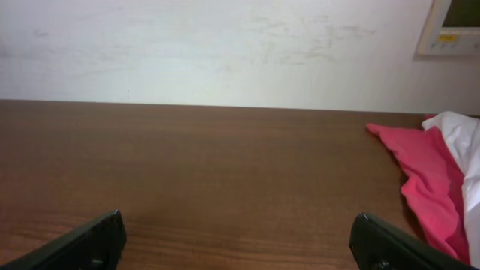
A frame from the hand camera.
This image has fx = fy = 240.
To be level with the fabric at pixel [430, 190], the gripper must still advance 8.2 in.
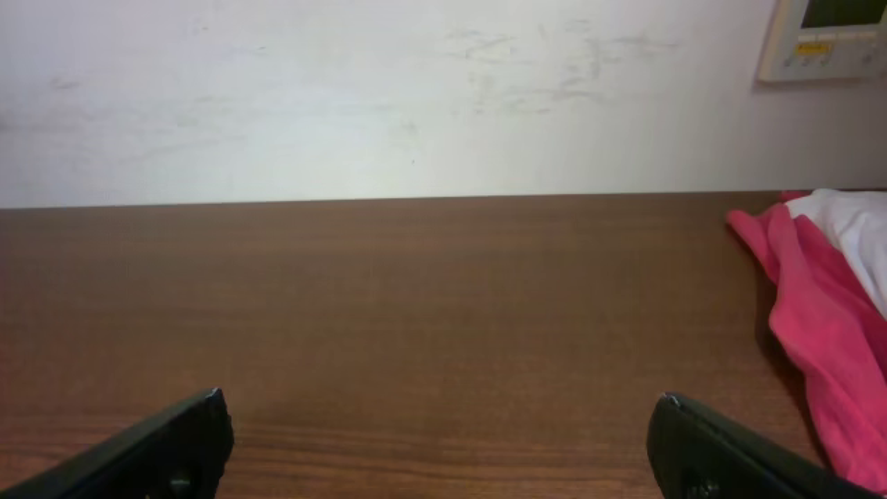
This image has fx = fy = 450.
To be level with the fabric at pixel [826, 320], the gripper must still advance 8.2 in.
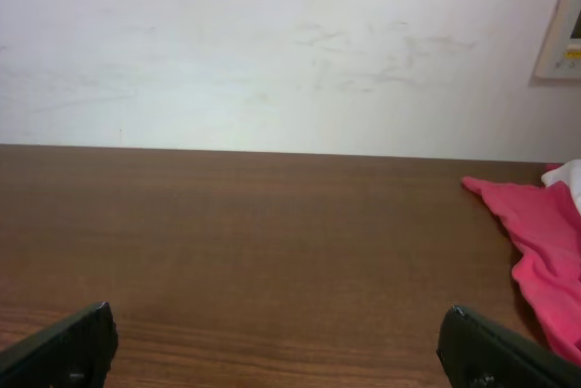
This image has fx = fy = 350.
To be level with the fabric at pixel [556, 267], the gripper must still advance 8.4 in.
